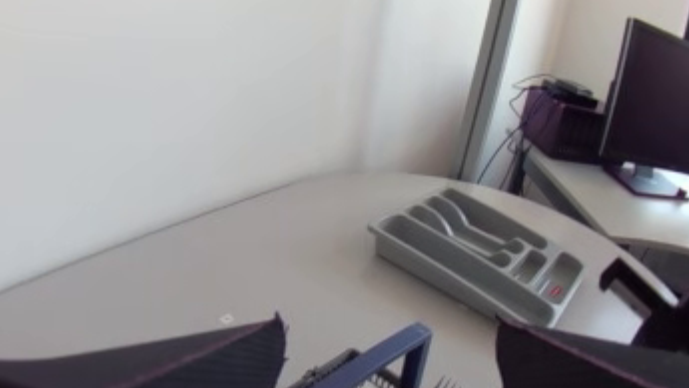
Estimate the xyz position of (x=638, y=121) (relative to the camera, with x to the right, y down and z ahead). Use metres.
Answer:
(0.913, -0.241, 1.195)

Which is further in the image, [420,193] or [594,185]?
[594,185]

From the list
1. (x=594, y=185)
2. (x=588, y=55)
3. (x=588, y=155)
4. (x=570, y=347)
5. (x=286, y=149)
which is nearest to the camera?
(x=570, y=347)

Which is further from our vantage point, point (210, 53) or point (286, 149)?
point (286, 149)

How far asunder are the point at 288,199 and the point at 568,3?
1.91 meters

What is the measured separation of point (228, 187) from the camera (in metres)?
0.91

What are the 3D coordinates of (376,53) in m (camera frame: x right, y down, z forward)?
(0.075, -0.349, 1.084)

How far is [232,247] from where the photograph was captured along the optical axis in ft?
2.57

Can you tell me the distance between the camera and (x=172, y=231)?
799mm

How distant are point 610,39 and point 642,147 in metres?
0.99

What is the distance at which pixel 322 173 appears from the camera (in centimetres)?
111.7

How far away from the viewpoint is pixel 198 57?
74.0cm

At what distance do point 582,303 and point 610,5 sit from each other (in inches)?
72.11

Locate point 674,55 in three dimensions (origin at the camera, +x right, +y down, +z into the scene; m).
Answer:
(1.027, -0.458, 1.108)

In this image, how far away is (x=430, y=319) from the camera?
2.211 ft

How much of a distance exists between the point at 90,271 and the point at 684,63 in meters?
1.67

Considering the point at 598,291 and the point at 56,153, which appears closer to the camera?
the point at 56,153

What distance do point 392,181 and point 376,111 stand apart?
0.660 feet

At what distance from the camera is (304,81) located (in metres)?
0.95

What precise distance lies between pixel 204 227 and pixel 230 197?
0.12 meters

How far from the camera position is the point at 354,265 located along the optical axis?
0.78 meters

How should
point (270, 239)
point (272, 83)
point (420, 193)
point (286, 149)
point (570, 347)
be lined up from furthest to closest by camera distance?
1. point (420, 193)
2. point (286, 149)
3. point (272, 83)
4. point (270, 239)
5. point (570, 347)

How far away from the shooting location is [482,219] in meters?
0.93
